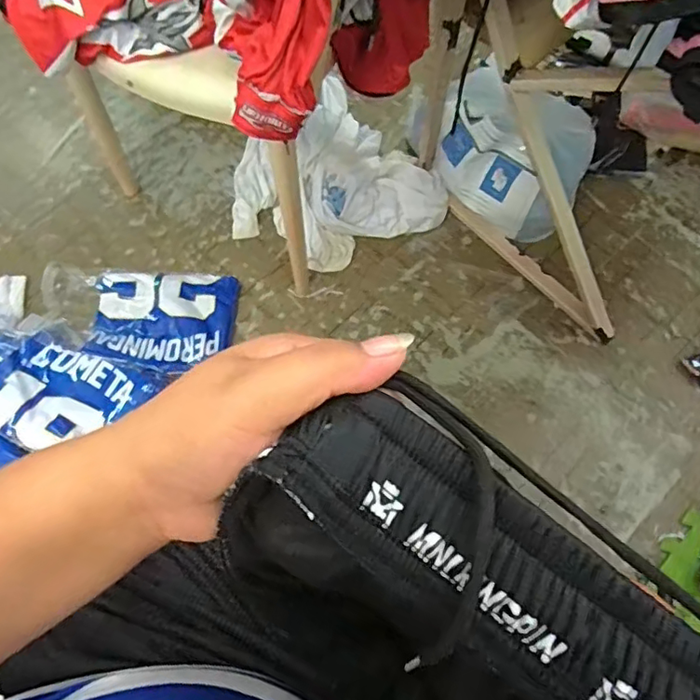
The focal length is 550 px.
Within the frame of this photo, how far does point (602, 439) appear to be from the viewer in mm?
973

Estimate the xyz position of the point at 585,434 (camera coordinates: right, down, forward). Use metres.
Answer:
(0.424, 0.151, 0.980)

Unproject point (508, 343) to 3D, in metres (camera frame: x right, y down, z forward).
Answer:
(0.295, -0.013, 1.015)

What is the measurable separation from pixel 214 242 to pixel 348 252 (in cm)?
26.5

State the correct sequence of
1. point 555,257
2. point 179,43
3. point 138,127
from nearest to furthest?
1. point 179,43
2. point 555,257
3. point 138,127

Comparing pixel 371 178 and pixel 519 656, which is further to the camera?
pixel 371 178

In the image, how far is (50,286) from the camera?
3.383 ft

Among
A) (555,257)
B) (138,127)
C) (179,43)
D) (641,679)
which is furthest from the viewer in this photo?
(138,127)

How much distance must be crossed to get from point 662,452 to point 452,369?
40.2 cm

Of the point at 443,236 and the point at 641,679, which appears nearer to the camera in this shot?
the point at 641,679

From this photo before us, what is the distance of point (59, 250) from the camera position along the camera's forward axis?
3.501 ft

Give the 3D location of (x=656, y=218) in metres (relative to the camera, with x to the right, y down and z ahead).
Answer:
(0.613, -0.263, 1.090)

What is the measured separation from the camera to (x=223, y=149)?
3.700ft

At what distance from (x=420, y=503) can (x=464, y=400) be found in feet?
2.706

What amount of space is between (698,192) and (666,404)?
46.2cm

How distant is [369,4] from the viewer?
0.637 metres

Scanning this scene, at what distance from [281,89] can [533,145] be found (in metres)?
0.444

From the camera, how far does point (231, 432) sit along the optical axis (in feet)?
0.629

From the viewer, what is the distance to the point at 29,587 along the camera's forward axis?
215 mm

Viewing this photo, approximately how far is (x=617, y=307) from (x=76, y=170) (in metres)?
1.086

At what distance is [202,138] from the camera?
1134 millimetres

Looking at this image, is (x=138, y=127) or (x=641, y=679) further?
(x=138, y=127)

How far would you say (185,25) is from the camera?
0.650 metres
